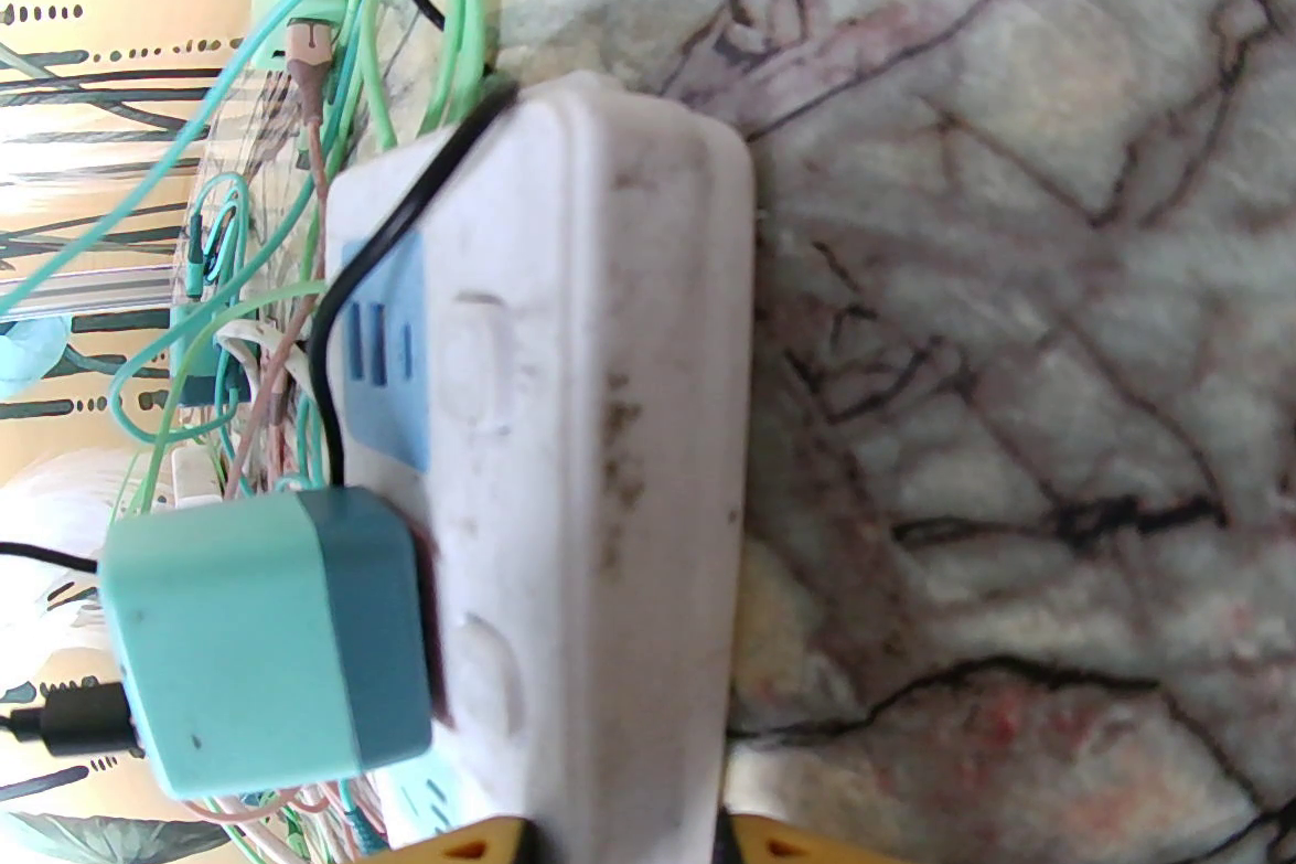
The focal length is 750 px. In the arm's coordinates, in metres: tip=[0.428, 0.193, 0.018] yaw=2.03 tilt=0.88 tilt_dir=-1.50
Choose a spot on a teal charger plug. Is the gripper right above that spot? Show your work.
Teal charger plug: at (267, 620)
Spot straight below the gripper: (655, 786)
Gap right in the picture: about -0.033 m
Gap up in the picture: about 0.024 m
Picture right, in the arm's axes = (cos(yaw), sin(yaw)) = (cos(2.03), sin(2.03)) = (-0.443, 0.896)
Picture up, in the arm's axes = (-sin(yaw), cos(yaw)) = (-0.896, -0.443)
Move = gap right * picture right + gap up * picture up = -0.033 * (-0.443, 0.896) + 0.024 * (-0.896, -0.443) = (-0.007, -0.040) m
Goal = tip + move = (0.428, 0.193) + (-0.007, -0.040) = (0.421, 0.153) m
Length of the move = sqrt((-0.007)^2 + (-0.040)^2) = 0.041 m
Lined up (within 0.02 m)? 0.041 >= 0.02, so no
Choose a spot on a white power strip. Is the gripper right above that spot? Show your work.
White power strip: at (542, 369)
Spot straight below the gripper: (655, 786)
Gap right in the picture: about -0.004 m
Gap up in the picture: about 0.055 m
Picture right, in the arm's axes = (cos(yaw), sin(yaw)) = (cos(2.03), sin(2.03)) = (-0.443, 0.896)
Picture up, in the arm's axes = (-sin(yaw), cos(yaw)) = (-0.896, -0.443)
Move = gap right * picture right + gap up * picture up = -0.004 * (-0.443, 0.896) + 0.055 * (-0.896, -0.443) = (-0.048, -0.028) m
Goal = tip + move = (0.428, 0.193) + (-0.048, -0.028) = (0.380, 0.165) m
Length of the move = sqrt((-0.048)^2 + (-0.028)^2) = 0.056 m
Lined up (within 0.02 m)? 0.056 >= 0.02, so no
